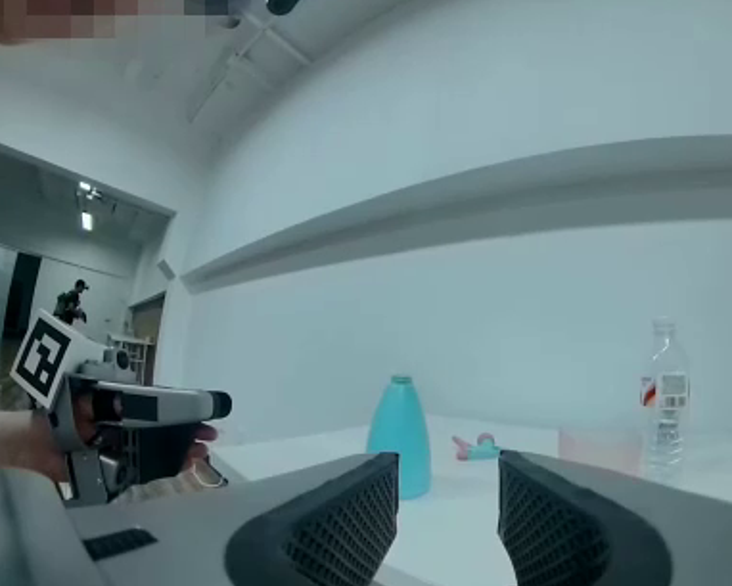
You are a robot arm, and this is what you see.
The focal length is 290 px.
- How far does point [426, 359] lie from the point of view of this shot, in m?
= 0.923
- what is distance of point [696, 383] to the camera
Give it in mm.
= 372
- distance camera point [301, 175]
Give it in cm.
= 151.4
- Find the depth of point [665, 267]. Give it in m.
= 0.479
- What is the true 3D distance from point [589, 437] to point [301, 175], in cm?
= 161.3
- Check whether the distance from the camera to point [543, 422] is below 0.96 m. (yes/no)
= Yes.
